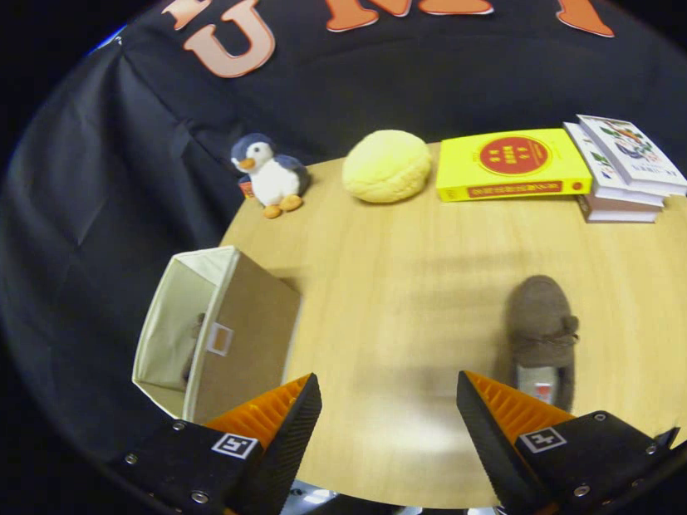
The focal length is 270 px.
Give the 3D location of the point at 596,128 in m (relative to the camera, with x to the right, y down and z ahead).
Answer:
(0.473, -0.309, 0.294)

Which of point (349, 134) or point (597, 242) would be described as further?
point (349, 134)

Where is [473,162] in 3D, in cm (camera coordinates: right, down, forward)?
(22.9, -20.4, 42.9)

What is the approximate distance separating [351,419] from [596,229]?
0.494 meters

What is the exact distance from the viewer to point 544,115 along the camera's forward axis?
0.420 m

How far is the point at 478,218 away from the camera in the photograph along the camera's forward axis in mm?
403

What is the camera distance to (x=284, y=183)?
60.5 centimetres

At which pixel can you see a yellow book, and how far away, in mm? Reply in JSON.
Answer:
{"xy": [512, 164], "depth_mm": 376}

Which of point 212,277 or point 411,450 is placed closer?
point 411,450

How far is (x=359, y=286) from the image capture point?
430 mm

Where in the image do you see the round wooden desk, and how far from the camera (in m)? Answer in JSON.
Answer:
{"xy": [421, 307], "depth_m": 0.360}

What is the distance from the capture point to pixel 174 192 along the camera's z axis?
89.6 centimetres

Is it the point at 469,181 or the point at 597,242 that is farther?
the point at 469,181

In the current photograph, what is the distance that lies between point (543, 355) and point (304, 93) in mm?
830

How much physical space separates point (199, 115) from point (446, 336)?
112.6 centimetres

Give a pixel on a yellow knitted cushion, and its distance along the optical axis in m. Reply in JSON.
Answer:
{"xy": [385, 164], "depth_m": 0.436}

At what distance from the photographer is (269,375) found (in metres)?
0.367

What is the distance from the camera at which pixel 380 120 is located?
0.638 metres

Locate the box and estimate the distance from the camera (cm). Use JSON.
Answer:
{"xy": [213, 333], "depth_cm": 29.0}

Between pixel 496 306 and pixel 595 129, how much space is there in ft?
1.489

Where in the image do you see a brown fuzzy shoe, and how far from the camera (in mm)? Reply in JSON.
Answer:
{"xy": [542, 333], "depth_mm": 209}

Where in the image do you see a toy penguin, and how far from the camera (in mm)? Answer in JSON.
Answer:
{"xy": [269, 174], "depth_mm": 586}

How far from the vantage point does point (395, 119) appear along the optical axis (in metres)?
0.615
